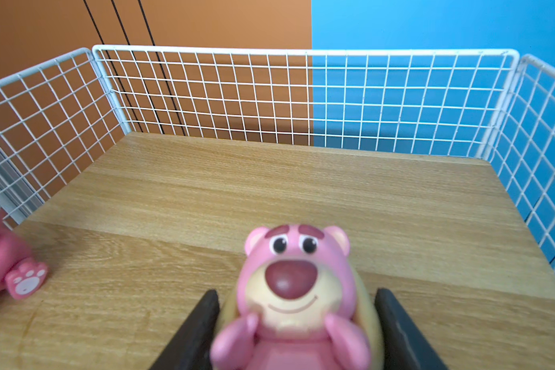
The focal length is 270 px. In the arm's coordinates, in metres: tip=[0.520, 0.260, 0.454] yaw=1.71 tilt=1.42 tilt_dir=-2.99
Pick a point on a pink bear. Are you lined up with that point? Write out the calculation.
Pink bear: pixel (5, 261)
Spot straight below the gripper: (299, 336)
Gap right in the image ~ -0.128 m
Gap up in the image ~ 0.023 m
Image right, in the arm's axes = (cos(yaw), sin(yaw)) = (cos(1.71), sin(1.71)) = (-0.139, 0.990)
Image up, in the arm's axes = (-sin(yaw), cos(yaw)) = (-0.990, -0.139)
Move = gap right * image right + gap up * image up = -0.128 * (-0.139, 0.990) + 0.023 * (-0.990, -0.139) = (-0.005, -0.130) m
New position = tip + move = (0.520, 0.260) + (-0.005, -0.130) = (0.515, 0.130) m
Length of the move = sqrt((-0.005)**2 + (-0.130)**2) = 0.130 m
Lined up (within 0.02 m)? 0.130 >= 0.02, so no
